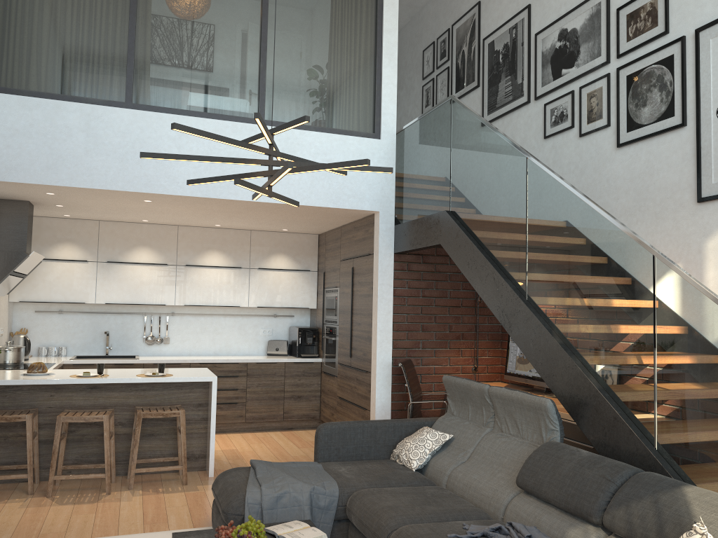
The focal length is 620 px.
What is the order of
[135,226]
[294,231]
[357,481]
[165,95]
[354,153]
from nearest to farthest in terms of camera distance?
[357,481] → [165,95] → [354,153] → [135,226] → [294,231]

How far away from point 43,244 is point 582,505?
616 centimetres

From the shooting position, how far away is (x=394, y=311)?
19.6 feet

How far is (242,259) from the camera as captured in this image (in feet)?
24.8

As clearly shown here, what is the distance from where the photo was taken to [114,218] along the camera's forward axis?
685 centimetres

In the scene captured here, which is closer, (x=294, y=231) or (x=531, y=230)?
(x=531, y=230)

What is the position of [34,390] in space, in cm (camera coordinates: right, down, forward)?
(-265, 99, 508)

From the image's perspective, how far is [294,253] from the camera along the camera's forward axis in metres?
7.79

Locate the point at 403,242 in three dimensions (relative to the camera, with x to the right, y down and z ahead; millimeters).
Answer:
(414, -245, 5785)

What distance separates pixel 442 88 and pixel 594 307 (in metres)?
5.06

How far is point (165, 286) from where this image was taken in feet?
23.8

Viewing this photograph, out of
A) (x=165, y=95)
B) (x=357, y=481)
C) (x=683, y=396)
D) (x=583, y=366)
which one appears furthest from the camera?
(x=165, y=95)

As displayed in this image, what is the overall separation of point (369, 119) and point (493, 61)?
1681 millimetres

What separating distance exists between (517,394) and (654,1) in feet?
10.3

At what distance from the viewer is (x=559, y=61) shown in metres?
5.62

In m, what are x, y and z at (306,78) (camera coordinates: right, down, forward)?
(-0.50, -1.79, 5.83)

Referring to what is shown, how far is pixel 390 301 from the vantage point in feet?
19.5

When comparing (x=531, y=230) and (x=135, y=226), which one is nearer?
(x=531, y=230)

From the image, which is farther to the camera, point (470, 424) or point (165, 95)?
point (165, 95)

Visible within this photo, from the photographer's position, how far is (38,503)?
4.51 m

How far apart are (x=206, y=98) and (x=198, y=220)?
1.73 metres

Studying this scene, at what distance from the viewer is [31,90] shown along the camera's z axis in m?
5.03

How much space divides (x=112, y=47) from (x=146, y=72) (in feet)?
1.08
